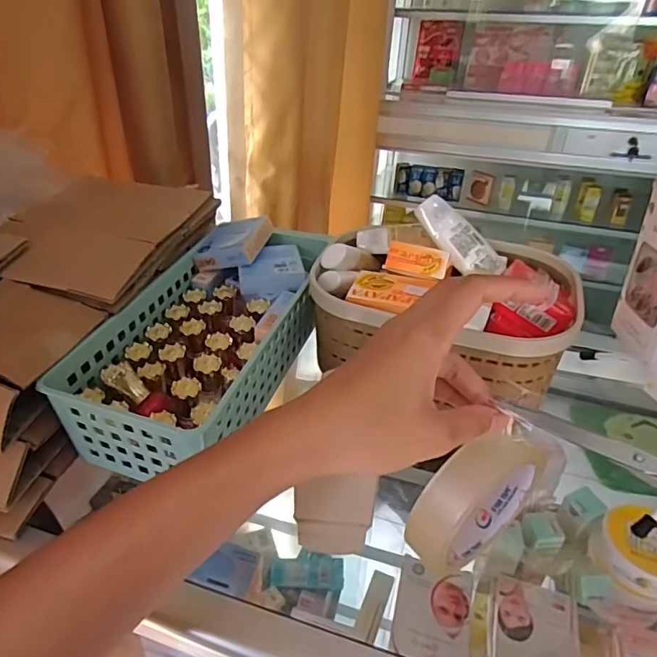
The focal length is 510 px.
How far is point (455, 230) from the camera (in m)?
0.45
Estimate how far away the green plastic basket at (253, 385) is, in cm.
46.8
